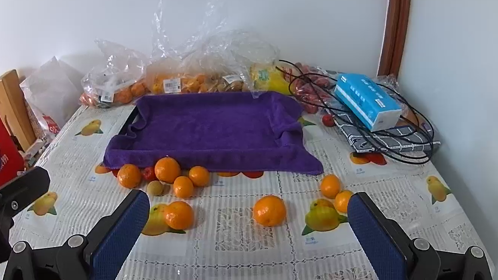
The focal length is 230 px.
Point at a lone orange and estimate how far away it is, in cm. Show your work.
Position in the image: (269, 211)
Endpoints: (252, 211), (286, 211)
Size in the image = 286 - 252 = 34 px
Real size ~ 4.6 cm
Distance from the camera = focal length * real size / size in the image = 230 * 4.6 / 34 = 31.1 cm
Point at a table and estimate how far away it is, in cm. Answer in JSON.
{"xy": [176, 277], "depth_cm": 23.5}
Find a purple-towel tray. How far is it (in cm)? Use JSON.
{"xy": [214, 125], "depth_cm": 49.0}
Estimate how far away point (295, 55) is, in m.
0.683
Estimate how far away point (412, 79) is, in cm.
56.2
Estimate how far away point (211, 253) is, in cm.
26.4
